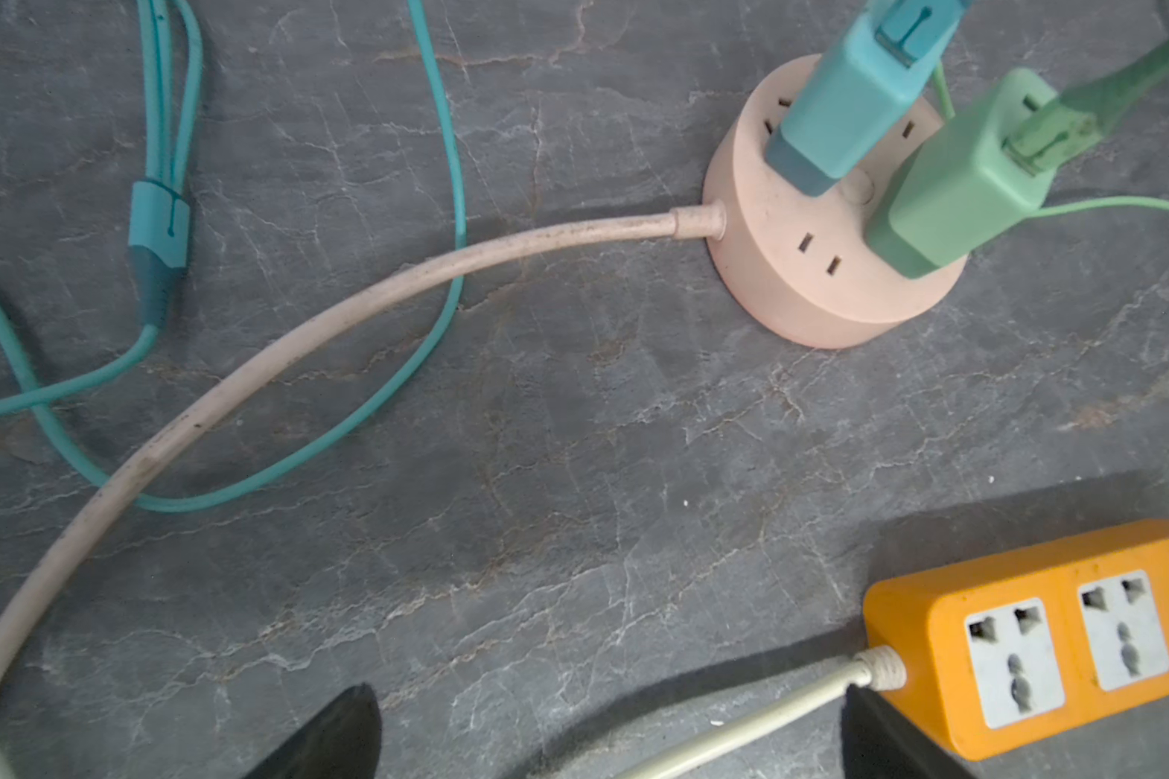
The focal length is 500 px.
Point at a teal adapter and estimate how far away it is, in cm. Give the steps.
Pixel: (876, 67)
Endpoints: (838, 39), (915, 99)
Span in pixels = √((915 − 838)² + (99 − 39)²) = 98 px
Real span ≈ 2.6 cm
Distance from the camera = focal length × real span ÷ span in pixels = 500 × 2.6 ÷ 98 = 13.3 cm
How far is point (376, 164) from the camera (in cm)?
17.9
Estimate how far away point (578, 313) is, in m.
0.186
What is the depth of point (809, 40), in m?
0.227
